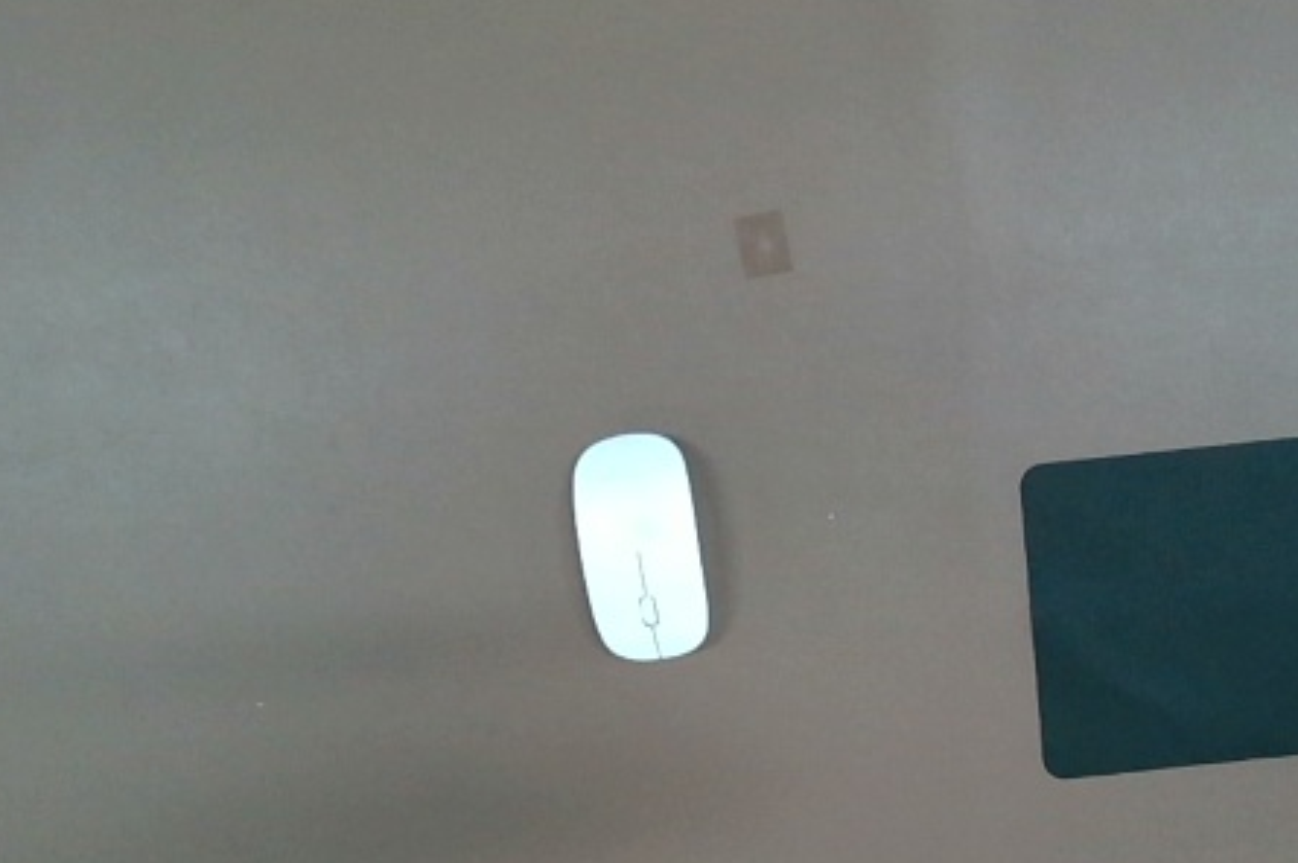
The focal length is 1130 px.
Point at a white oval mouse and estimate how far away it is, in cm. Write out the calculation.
Location: (637, 523)
Endpoints: (623, 434), (655, 660)
Span in the image = sqrt((655 - 623)^2 + (660 - 434)^2) = 228 px
Actual span: about 11.4 cm
Distance from the camera = focal length * actual span / span in the image = 1130 * 11.4 / 228 = 56.5 cm
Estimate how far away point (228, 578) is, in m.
0.569
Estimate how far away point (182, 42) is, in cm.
53.5
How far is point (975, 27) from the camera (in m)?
0.532
